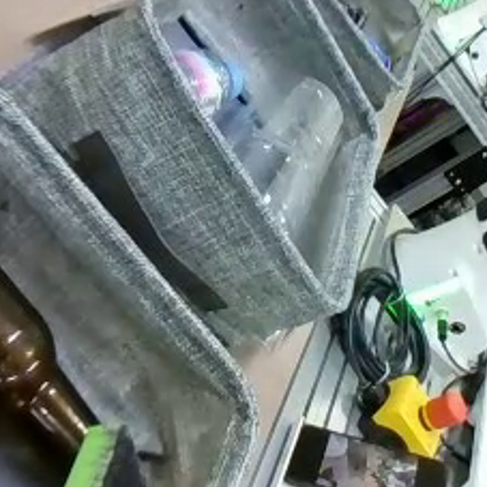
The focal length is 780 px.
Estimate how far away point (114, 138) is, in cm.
39.8
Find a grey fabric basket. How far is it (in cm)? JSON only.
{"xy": [112, 82], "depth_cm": 38.9}
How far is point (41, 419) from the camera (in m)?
0.319
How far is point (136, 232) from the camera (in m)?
0.419
